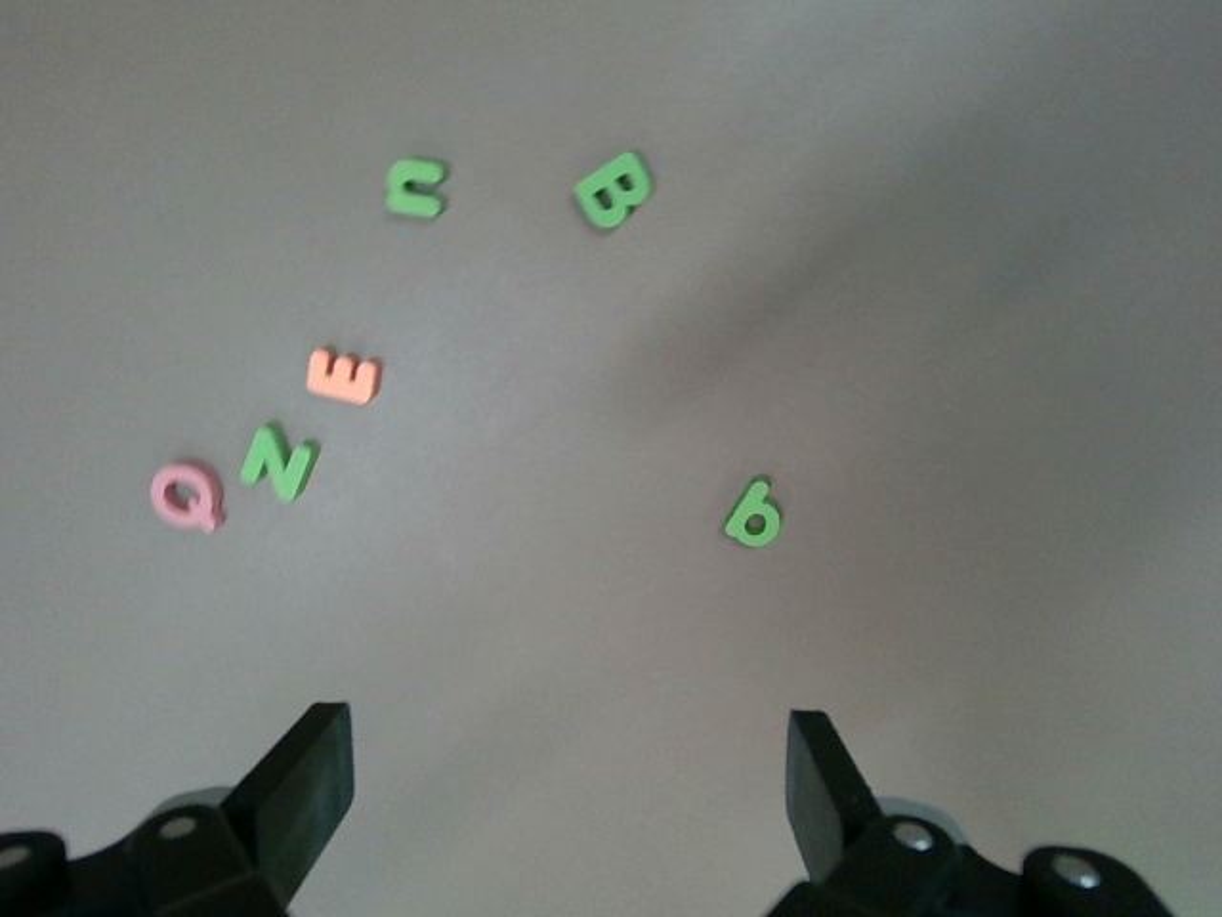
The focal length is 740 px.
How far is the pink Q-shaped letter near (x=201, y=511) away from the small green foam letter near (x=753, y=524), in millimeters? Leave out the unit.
285
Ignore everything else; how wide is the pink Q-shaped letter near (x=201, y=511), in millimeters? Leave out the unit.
36
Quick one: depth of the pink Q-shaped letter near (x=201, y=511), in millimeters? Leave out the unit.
381
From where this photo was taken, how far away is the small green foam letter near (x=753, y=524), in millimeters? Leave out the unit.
378
